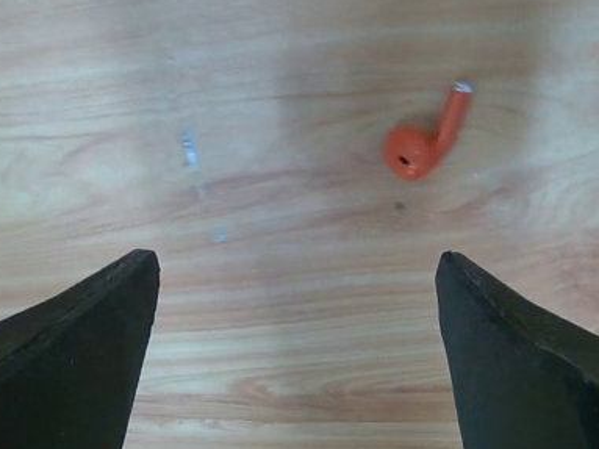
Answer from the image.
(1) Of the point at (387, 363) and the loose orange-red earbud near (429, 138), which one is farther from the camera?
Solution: the point at (387, 363)
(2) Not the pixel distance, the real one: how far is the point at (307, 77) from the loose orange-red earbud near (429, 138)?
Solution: 0.041 m
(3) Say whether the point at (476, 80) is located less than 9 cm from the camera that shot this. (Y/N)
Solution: N
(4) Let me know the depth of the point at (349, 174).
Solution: 0.195 m
